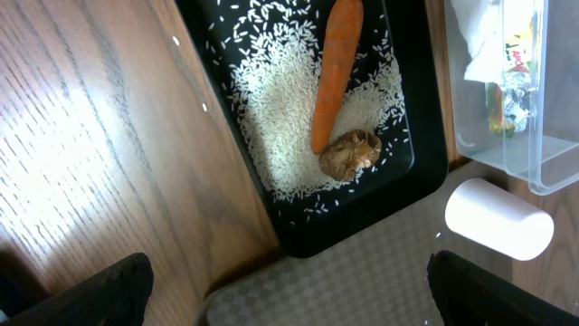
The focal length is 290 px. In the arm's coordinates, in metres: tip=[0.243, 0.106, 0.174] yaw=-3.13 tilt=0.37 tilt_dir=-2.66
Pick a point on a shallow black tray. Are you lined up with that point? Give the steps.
Shallow black tray: pixel (403, 182)
Spot straight below the gripper: (223, 144)
Error right in the image ≈ 0.192 m
Error up in the image ≈ -0.052 m
Image right, in the arm's axes = (cos(yaw), sin(yaw)) = (cos(-3.13), sin(-3.13)) = (-1.000, -0.012)
Image up, in the arm's axes = (-sin(yaw), cos(yaw)) = (0.012, -1.000)
Move = error right × image right + error up × image up = 0.192 × (-1.000, -0.012) + (-0.052) × (0.012, -1.000) = (-0.193, 0.050) m
Target = tip + move = (0.243, 0.106) + (-0.193, 0.050) = (0.050, 0.156) m
Distance to move = √((-0.193)² + 0.050²) = 0.199 m
Lined up (within 0.02 m)? 0.199 ≥ 0.02, so no
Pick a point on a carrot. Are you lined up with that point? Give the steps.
Carrot: pixel (346, 14)
Spot straight below the gripper: (223, 144)
Error right in the image ≈ 0.098 m
Error up in the image ≈ 0.107 m
Image right, in the arm's axes = (cos(yaw), sin(yaw)) = (cos(-3.13), sin(-3.13)) = (-1.000, -0.012)
Image up, in the arm's axes = (-sin(yaw), cos(yaw)) = (0.012, -1.000)
Move = error right × image right + error up × image up = 0.098 × (-1.000, -0.012) + 0.107 × (0.012, -1.000) = (-0.097, -0.108) m
Target = tip + move = (0.243, 0.106) + (-0.097, -0.108) = (0.146, -0.002) m
Distance to move = √((-0.097)² + (-0.108)²) = 0.145 m
Lined up (within 0.02 m)? 0.145 ≥ 0.02, so no
